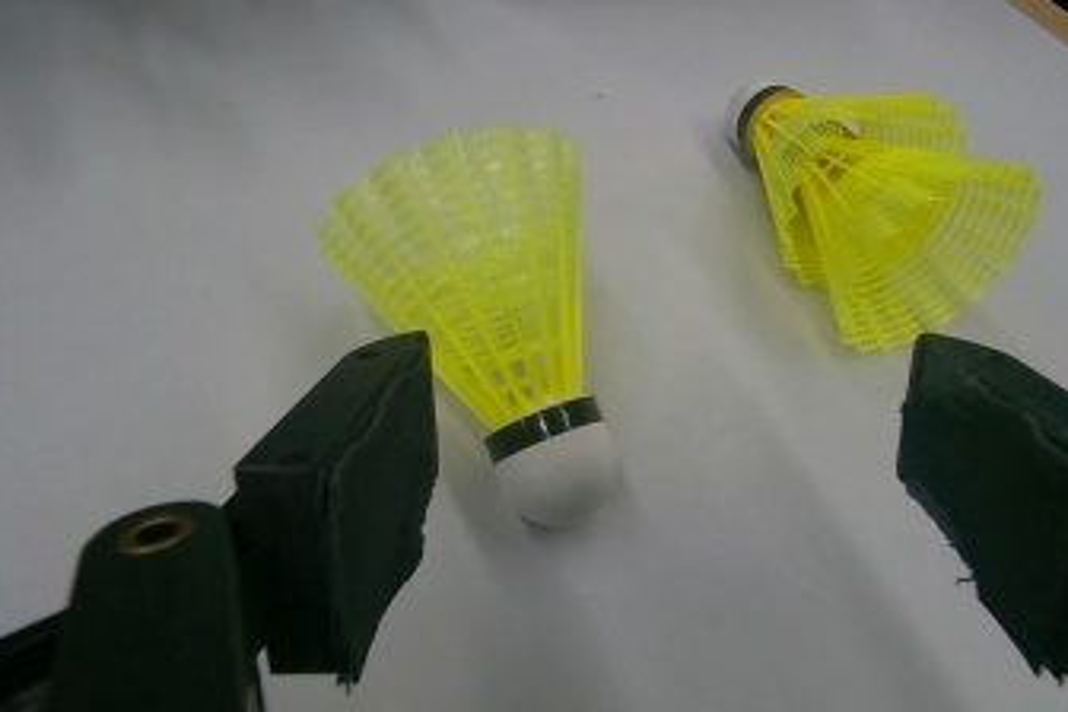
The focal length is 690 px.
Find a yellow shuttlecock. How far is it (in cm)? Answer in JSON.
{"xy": [850, 195], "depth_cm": 19.4}
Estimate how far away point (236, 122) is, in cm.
21.6
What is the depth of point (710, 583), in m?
0.159
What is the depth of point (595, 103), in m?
0.260
